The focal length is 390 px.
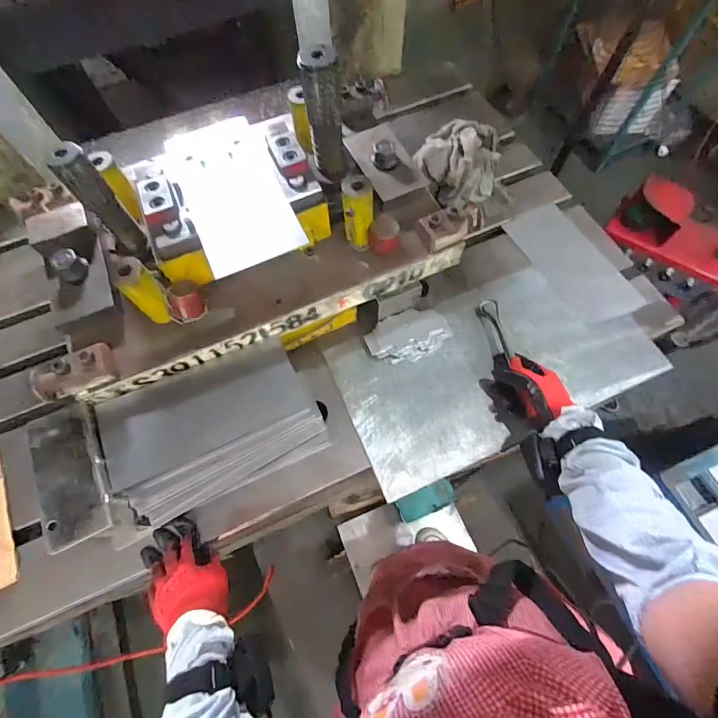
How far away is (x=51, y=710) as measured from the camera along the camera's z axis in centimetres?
98.1

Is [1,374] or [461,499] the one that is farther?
[461,499]

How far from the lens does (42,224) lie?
53.5 cm

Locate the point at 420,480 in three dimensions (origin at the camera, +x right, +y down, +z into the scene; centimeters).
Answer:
(8.9, 17.7, 57.0)

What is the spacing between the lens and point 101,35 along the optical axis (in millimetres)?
293

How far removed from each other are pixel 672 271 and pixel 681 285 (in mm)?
48

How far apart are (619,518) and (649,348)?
0.375 m

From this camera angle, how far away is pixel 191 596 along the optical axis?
1.490ft

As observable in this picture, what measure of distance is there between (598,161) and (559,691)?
258.2 centimetres

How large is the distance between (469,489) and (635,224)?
3.176 feet

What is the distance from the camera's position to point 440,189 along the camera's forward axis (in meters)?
0.747

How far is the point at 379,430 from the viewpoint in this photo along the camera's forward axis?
599mm

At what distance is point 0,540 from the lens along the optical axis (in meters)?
0.546

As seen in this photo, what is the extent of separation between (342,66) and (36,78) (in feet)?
3.721

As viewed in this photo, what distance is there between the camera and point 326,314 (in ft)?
1.895

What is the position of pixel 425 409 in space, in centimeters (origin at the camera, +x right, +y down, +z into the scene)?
(10.4, 7.9, 61.5)

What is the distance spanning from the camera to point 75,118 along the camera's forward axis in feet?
4.891

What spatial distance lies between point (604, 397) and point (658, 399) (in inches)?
55.87

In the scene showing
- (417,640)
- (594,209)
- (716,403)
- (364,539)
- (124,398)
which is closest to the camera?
(417,640)

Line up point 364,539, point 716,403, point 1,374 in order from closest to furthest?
point 1,374 → point 364,539 → point 716,403

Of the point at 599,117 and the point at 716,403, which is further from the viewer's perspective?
the point at 599,117

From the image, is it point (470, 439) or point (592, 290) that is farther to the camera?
point (592, 290)

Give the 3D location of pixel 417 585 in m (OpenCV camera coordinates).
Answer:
(0.075, 0.292, 0.506)
